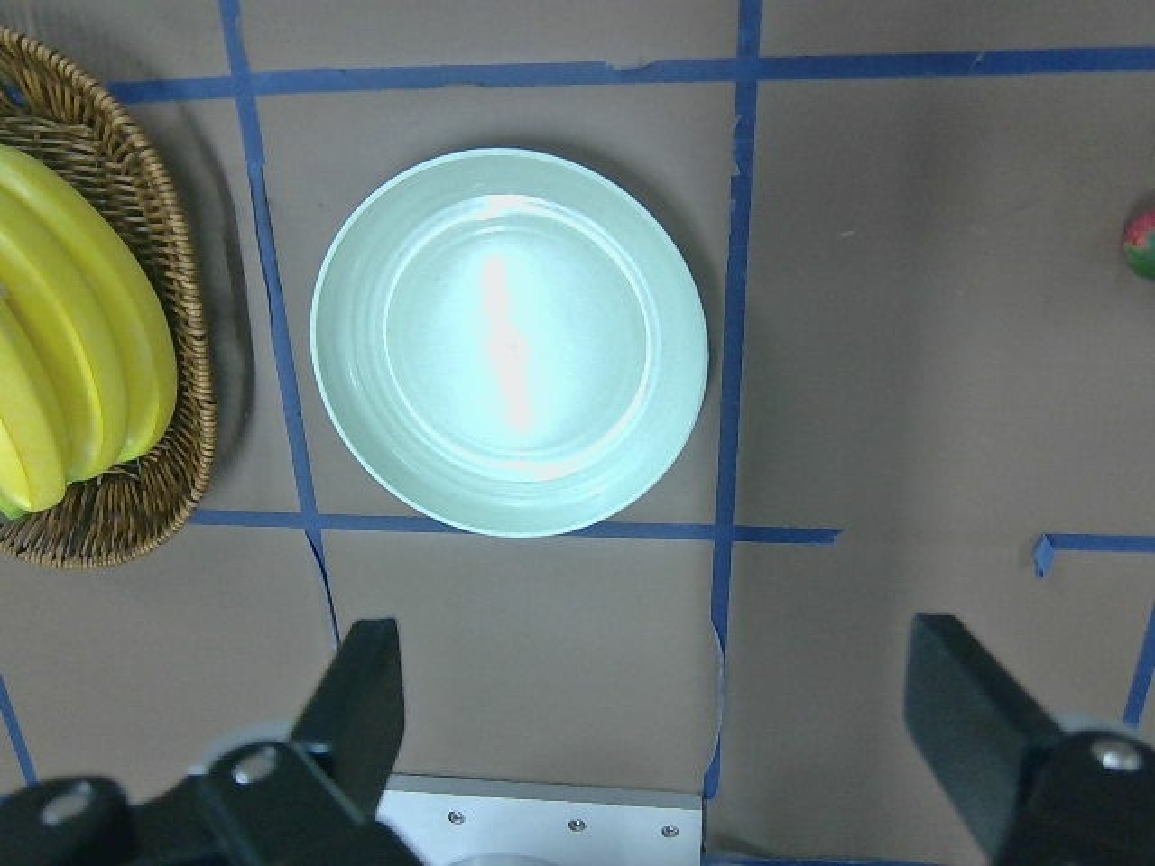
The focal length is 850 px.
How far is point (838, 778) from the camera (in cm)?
52.3
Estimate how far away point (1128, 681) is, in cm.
47.7
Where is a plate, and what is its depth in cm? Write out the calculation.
Pixel: (509, 345)
Opposite edges: (309, 342), (706, 342)
Span in pixels = 706 − 309 = 397 px
Real span ≈ 19.6 cm
Depth = focal length × real span / span in pixels = 850 × 19.6 / 397 = 42.0 cm
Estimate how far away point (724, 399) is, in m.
0.437
